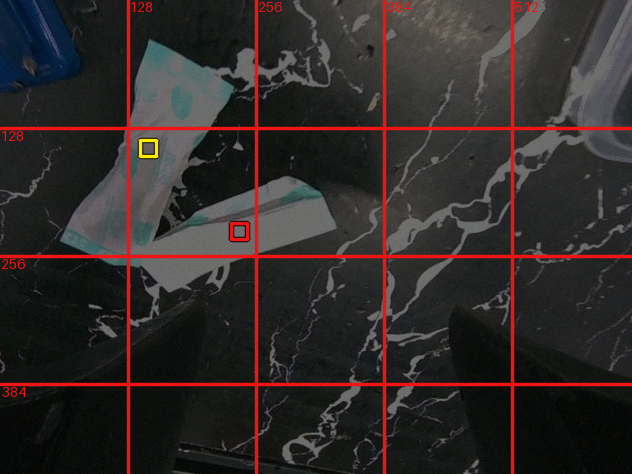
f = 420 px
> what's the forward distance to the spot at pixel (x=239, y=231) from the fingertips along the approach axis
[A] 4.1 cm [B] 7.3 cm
[A]
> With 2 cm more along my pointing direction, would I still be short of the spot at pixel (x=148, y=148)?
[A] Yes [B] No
[A]
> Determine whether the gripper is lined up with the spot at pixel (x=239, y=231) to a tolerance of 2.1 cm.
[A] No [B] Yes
[A]
